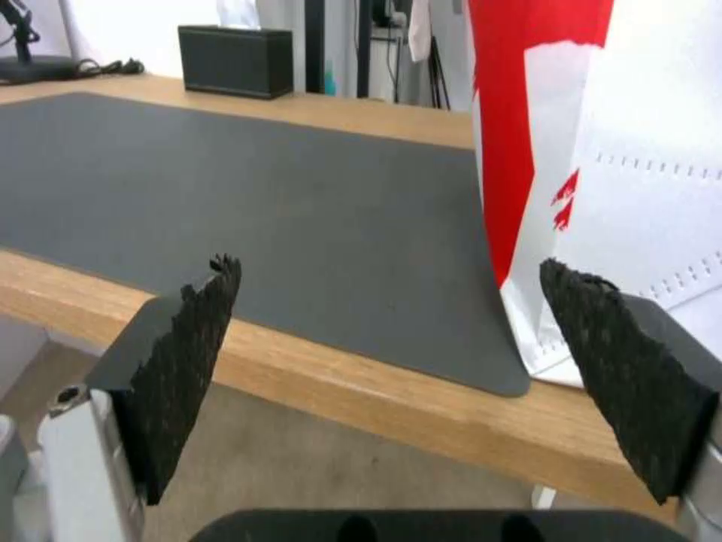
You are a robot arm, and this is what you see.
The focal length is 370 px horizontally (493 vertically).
Taking depth into account, the bag located at x=623, y=187 and the dark mat located at x=226, y=187 are 36.1cm apart.
The dark mat located at x=226, y=187 is at a depth of 40.5cm.
The bag located at x=623, y=187 lies at roughly 17.2cm from the camera.
The camera is separated from the surface at x=176, y=190 by 39.5cm.
Ranking the surface at x=246, y=300 and the surface at x=83, y=169 by depth, the farther comes out as the surface at x=83, y=169.
Depth-wise, of the surface at x=84, y=43 and the surface at x=89, y=411, the nearer is the surface at x=89, y=411.
